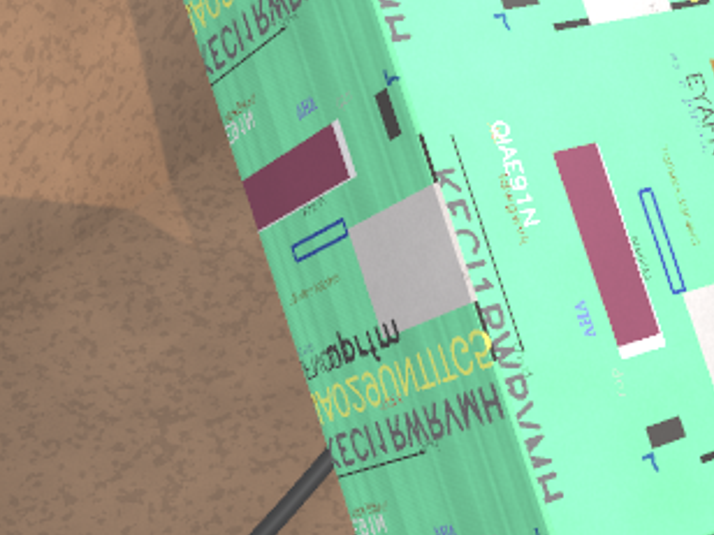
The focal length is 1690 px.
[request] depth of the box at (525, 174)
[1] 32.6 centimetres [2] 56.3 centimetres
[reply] 1
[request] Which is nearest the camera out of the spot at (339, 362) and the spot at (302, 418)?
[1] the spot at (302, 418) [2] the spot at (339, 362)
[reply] 2
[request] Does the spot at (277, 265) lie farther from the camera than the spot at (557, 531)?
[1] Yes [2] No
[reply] 1
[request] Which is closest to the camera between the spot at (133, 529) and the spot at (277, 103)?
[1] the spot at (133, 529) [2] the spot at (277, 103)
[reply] 2
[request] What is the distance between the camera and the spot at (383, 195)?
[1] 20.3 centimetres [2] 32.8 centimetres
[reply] 2
